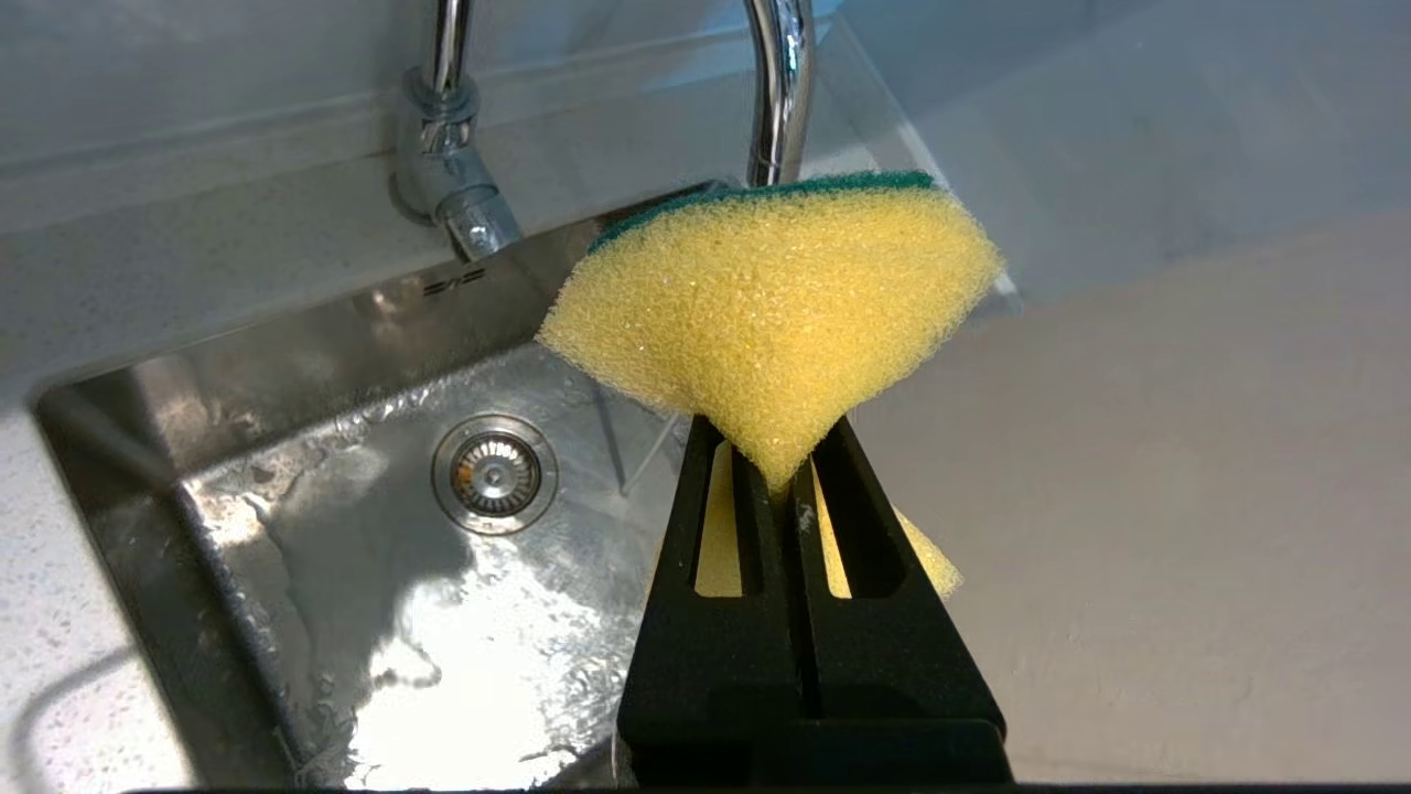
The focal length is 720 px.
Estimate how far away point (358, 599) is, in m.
0.568
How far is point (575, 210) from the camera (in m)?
0.517
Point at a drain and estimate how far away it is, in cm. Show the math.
Position in the image: (497, 467)
Endpoints: (433, 474), (556, 474)
Span in pixels = 556 − 433 = 123 px
Actual span ≈ 10.7 cm
Depth = focal length × actual span ÷ span in pixels = 720 × 10.7 ÷ 123 = 62.6 cm
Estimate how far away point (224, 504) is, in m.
0.565
